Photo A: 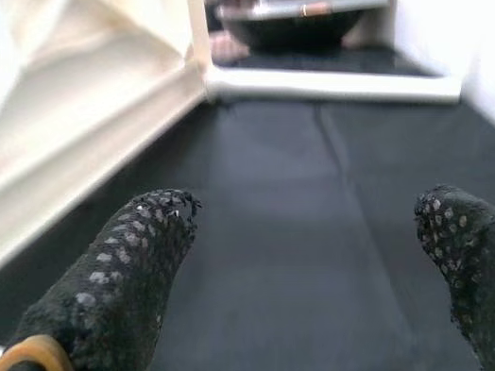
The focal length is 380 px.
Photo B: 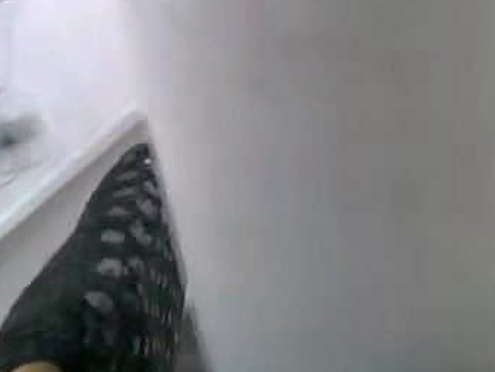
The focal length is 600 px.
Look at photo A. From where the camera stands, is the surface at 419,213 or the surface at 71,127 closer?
the surface at 419,213

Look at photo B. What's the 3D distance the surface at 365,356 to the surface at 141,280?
0.024 meters

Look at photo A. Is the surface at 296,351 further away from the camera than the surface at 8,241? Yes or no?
no

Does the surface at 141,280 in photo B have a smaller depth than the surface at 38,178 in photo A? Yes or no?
yes

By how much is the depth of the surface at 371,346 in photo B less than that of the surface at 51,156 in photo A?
0.276 meters

